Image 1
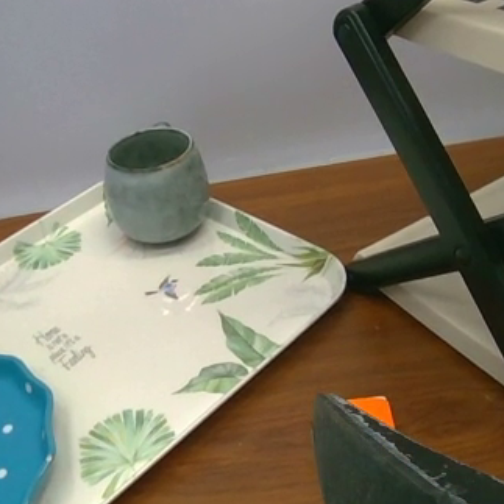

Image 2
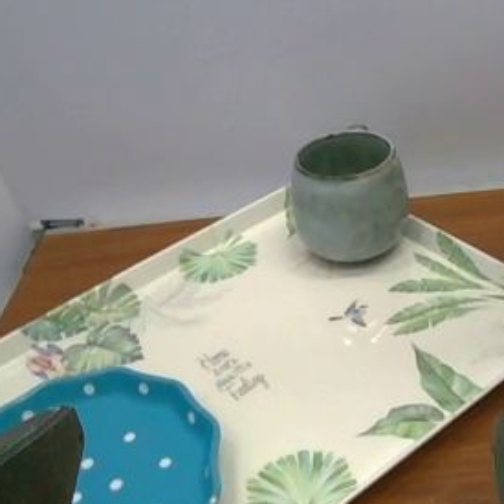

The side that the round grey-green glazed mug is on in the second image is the right.
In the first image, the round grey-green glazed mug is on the left.
